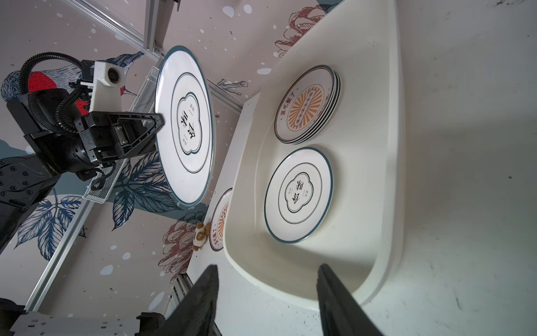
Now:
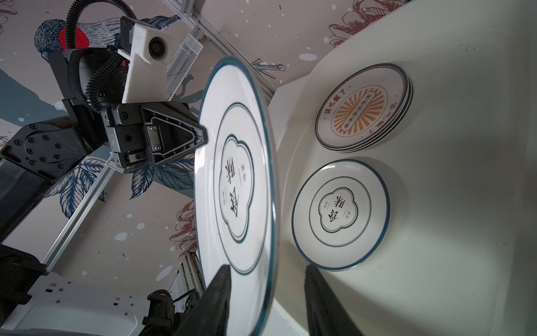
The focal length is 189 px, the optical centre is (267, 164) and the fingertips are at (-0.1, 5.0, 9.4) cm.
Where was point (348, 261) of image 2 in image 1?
[307, 231]
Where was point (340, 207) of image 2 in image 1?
[300, 189]
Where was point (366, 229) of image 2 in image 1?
[319, 201]
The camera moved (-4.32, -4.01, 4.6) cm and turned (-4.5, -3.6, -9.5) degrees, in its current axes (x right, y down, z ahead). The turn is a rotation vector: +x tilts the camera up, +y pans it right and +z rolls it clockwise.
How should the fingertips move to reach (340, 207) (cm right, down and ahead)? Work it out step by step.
Match in image 1: (300, 189)
Lens distortion: small
With the camera's turn undone = (300, 189) rotated by (4.5, 3.6, 9.5) degrees = (309, 180)
Shift in x = 309 - 340 = -31 px
Pixels from centre = 309 - 267 = 42 px
Depth = (focal length × move right - pixels from centre × move ahead) / shift = (189 × (-4.32) - 42 × 4.6) / (-31) = (-816.48 - 193.2) / (-31) = -1009.68 / (-31) = 32.6 cm
Right of the camera ≈ 12.7 cm
Down from the camera ≈ 6.8 cm
From the fingertips = (right, down, depth) - fingertips = (12.7, 6.8, 32.6) - (-0.1, 5.0, 9.4) = (12.8, 1.8, 23.2) cm
Between the fingers? no
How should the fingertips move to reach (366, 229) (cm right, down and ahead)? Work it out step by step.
Match in image 1: (319, 201)
Lens distortion: small
With the camera's turn undone = (319, 201) rotated by (4.5, 3.6, 9.5) degrees = (325, 195)
Shift in x = 325 - 366 = -41 px
Pixels from centre = 325 - 267 = 58 px
Depth = (focal length × move right - pixels from centre × move ahead) / shift = (189 × (-4.32) - 58 × 4.6) / (-41) = (-816.48 - 266.8) / (-41) = -1083.28 / (-41) = 26.4 cm
Right of the camera ≈ 13.9 cm
Down from the camera ≈ 8.4 cm
From the fingertips = (right, down, depth) - fingertips = (13.9, 8.4, 26.4) - (-0.1, 5.0, 9.4) = (14.0, 3.4, 17.0) cm
Between the fingers? no
